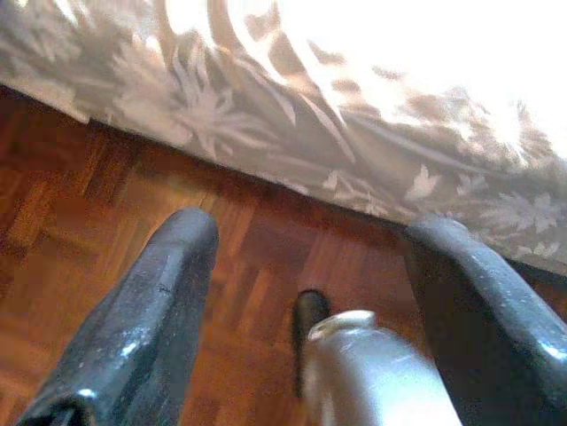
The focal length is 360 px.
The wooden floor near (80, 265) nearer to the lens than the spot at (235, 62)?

no

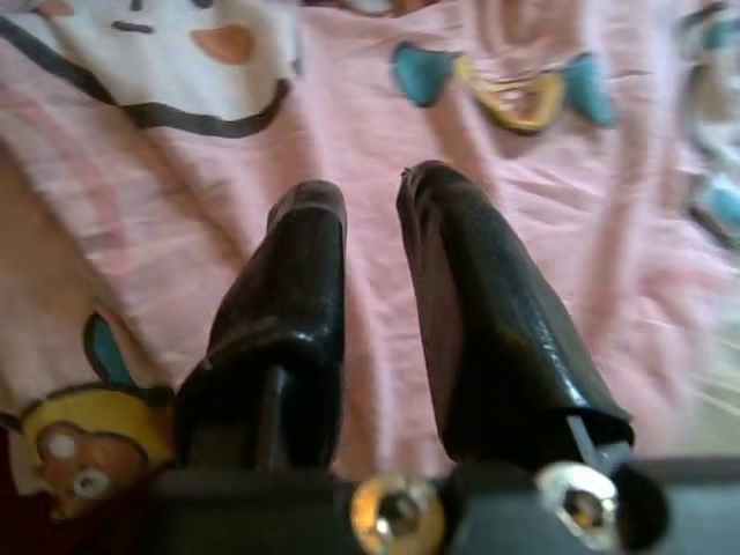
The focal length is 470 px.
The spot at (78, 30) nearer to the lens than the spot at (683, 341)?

yes

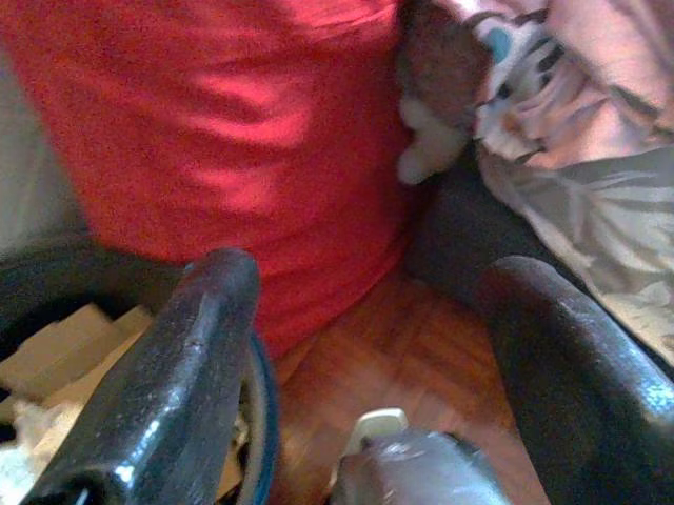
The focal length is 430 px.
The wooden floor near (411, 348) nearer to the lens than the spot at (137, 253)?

no

